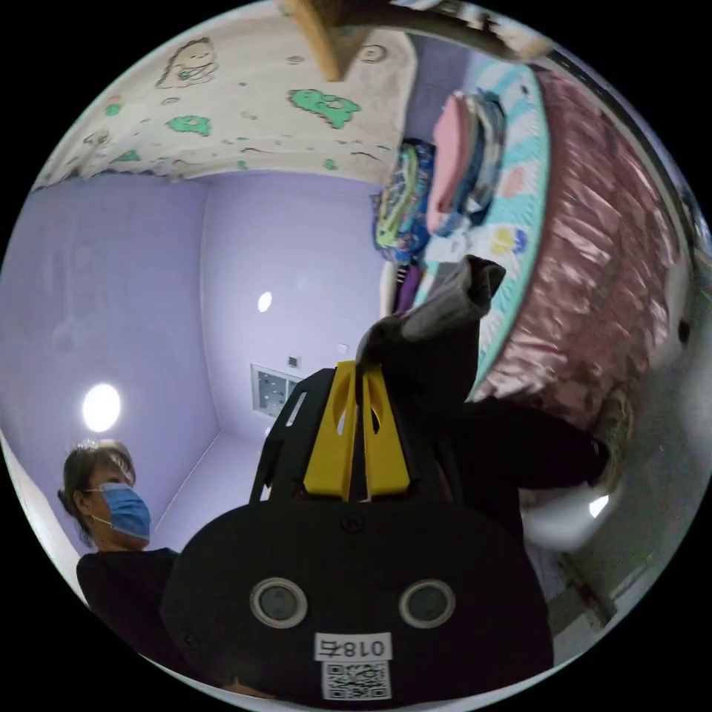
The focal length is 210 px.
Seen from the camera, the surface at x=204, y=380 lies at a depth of 2.9 m.
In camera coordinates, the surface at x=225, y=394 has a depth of 3.1 m.
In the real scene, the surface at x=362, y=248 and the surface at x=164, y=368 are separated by 2.8 m, point to point.
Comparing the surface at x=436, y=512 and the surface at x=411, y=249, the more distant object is the surface at x=411, y=249.
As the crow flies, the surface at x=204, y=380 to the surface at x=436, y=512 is 3.7 m.
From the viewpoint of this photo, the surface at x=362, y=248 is 2.0 m away.
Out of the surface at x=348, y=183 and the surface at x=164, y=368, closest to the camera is the surface at x=348, y=183.
